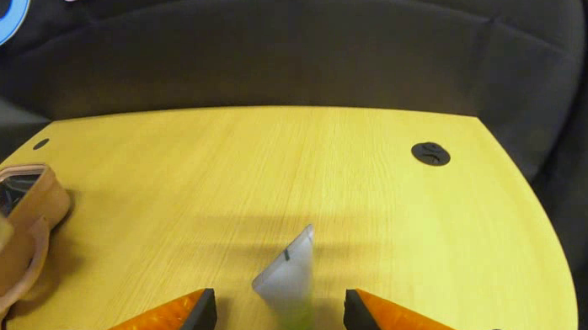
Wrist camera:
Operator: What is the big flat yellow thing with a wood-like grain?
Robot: It is a tabletop.
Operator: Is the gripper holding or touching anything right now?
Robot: The gripper doesn't appear to be holding anything, as its fingers are apart with a pale, pointed object visible between them.
Operator: Measured from the camera, is the point at 148,175 farther than the point at 114,79? Answer yes or no.
Robot: no
Operator: Estimate the distance from the camera to the table at 258,172.
Robot: about 12.8 inches
Operator: What distance is there between the point at 408,111 and the table at 258,172?
Robot: about 11.3 inches
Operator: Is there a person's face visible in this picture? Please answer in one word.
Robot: No
Operator: Give the depth of the point at 408,111 relative to the camera.
Robot: about 16.8 inches
